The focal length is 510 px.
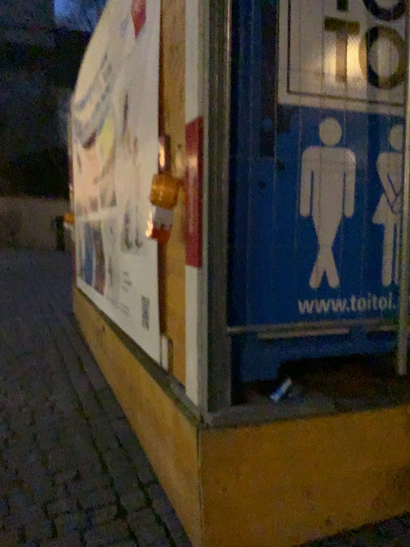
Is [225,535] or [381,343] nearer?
[225,535]

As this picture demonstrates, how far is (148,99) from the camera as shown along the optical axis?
240cm

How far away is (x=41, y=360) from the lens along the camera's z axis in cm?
441

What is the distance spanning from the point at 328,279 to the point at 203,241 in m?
0.56

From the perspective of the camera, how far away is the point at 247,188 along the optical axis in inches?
72.4

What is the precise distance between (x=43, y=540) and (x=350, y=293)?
1536 mm

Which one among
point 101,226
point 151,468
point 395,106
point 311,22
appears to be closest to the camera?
point 311,22

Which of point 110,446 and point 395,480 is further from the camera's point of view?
point 110,446

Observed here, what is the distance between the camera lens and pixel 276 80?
183cm

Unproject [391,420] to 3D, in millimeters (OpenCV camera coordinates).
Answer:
(715, 566, 1971)

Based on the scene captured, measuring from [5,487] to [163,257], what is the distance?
1.29 meters

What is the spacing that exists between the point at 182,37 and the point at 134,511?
1.92 m

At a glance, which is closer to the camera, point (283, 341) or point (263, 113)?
point (263, 113)

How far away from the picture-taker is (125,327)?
9.84 ft

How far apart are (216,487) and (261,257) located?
82 centimetres

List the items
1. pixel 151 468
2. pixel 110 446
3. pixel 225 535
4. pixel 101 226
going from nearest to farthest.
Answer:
pixel 225 535 < pixel 151 468 < pixel 110 446 < pixel 101 226

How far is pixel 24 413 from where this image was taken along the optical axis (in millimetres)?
3179

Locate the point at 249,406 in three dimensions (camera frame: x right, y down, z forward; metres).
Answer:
(0.16, 0.49, 1.87)

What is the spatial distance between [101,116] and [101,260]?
1.07m

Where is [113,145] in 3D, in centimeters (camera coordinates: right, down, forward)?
(-59, -83, 329)

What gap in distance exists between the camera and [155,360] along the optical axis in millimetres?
2285

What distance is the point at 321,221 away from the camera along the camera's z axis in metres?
1.96

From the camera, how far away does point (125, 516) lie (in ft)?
6.79
